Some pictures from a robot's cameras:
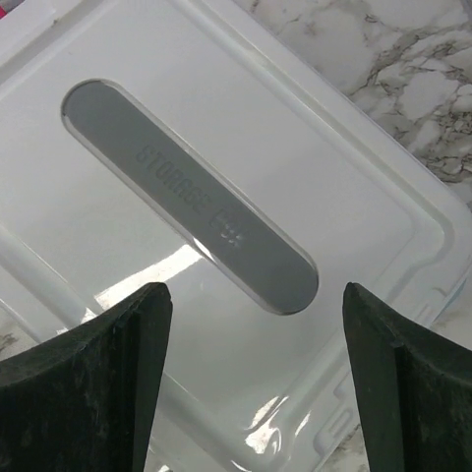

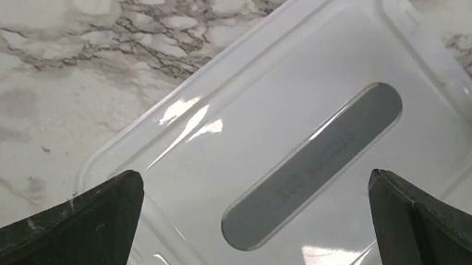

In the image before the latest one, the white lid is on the left.
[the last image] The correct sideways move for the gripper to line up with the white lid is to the right.
